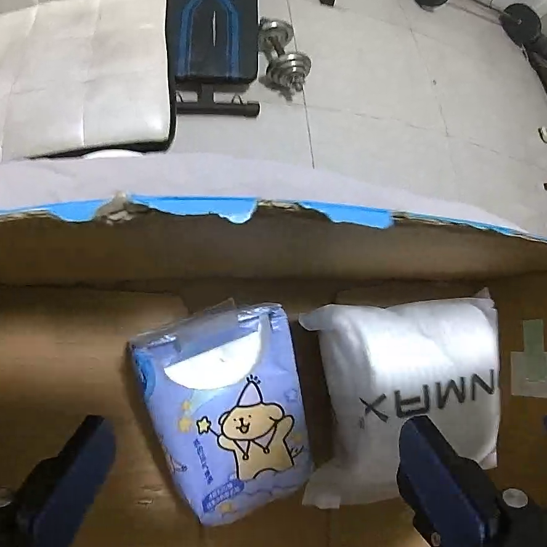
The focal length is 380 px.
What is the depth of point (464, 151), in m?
1.200
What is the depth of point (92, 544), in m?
0.172
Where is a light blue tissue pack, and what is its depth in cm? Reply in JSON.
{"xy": [216, 375], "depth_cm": 16.5}
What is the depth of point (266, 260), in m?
0.152
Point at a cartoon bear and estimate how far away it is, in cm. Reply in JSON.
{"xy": [257, 427], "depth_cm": 17.1}
